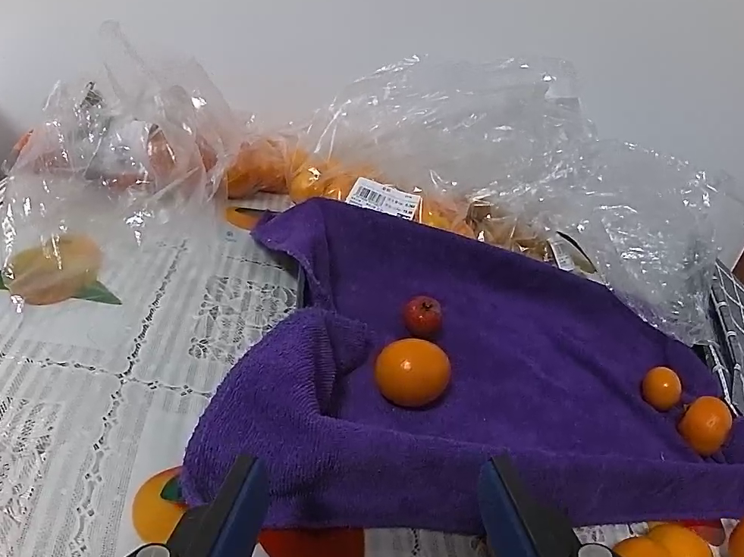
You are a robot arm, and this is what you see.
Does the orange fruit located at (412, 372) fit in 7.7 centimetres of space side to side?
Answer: yes
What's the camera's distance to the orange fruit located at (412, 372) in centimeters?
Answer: 20.6
